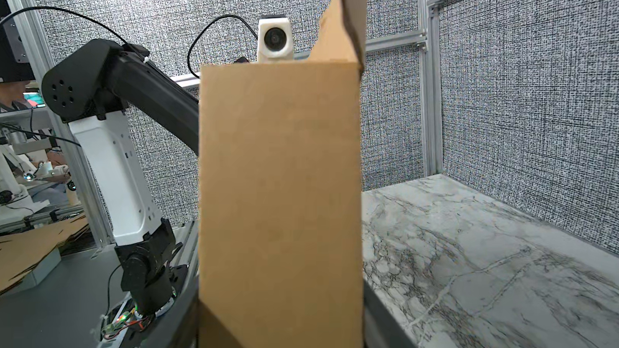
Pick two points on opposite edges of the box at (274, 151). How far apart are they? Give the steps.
Actual size ~ 5.0 cm
Opposite edges: (200, 151), (360, 153)
Size in the image = sqrt((360 - 200)**2 + (153 - 151)**2) = 160 px
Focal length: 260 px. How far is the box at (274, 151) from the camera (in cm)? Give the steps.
Depth = focal length * actual size / size in the image = 260 * 5.0 / 160 = 8.1 cm
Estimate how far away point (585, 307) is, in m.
0.342
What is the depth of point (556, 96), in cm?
49.0
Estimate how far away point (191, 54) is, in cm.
71.2
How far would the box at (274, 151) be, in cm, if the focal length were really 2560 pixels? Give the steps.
Depth = focal length * actual size / size in the image = 2560 * 5.0 / 160 = 80.0 cm
